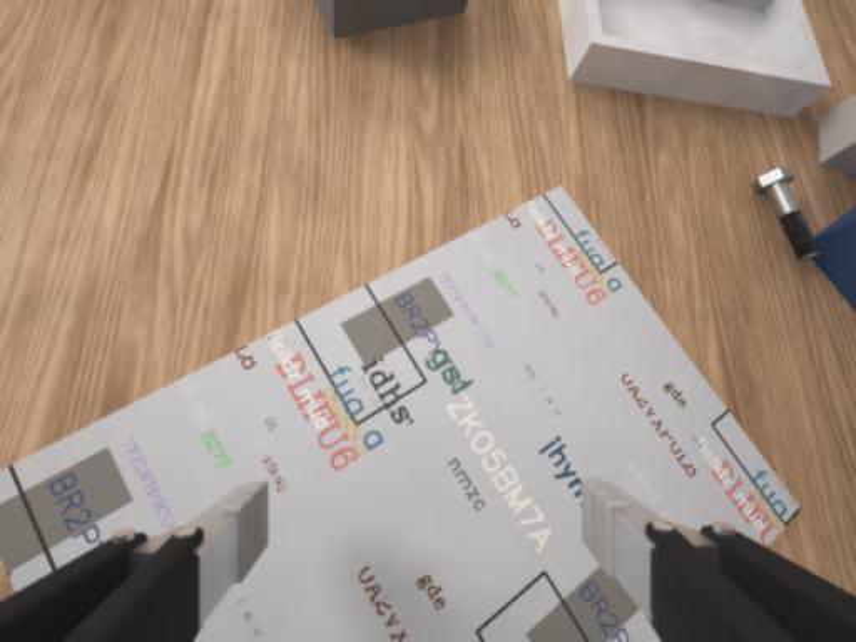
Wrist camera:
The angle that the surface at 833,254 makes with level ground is 90 degrees.
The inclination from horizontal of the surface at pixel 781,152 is 0 degrees.
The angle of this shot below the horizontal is 70 degrees.
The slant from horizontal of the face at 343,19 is 90 degrees.
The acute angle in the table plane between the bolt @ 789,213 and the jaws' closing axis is 79 degrees.
